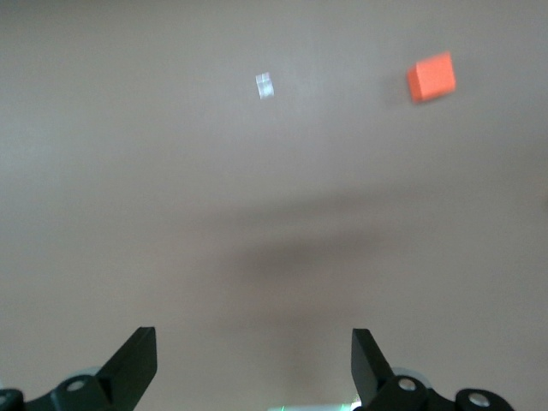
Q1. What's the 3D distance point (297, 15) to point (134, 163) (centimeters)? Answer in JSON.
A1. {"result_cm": 37.3}

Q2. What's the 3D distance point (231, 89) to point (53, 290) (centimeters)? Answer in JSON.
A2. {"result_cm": 53.2}

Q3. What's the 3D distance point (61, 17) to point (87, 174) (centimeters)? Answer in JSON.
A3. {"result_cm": 26.3}

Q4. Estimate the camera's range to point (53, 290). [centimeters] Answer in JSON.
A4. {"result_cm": 66.1}

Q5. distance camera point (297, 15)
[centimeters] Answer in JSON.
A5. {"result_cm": 52.6}

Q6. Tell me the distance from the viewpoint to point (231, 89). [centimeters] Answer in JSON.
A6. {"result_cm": 55.7}

